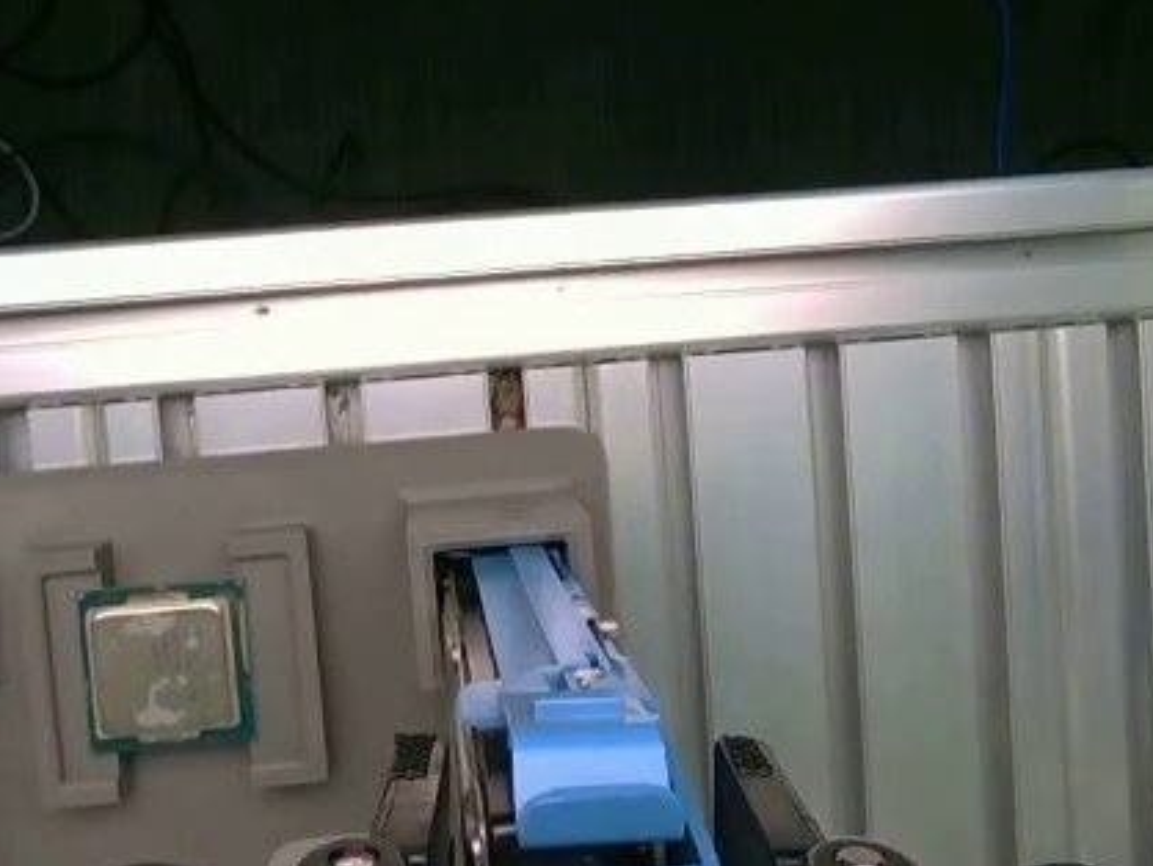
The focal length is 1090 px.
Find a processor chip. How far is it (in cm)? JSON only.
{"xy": [164, 666], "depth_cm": 24.6}
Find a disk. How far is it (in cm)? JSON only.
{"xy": [569, 773], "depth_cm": 12.4}
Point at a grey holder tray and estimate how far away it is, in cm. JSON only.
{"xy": [348, 484], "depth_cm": 26.0}
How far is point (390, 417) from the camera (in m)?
0.267
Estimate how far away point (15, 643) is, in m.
0.253
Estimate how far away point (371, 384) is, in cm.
26.7
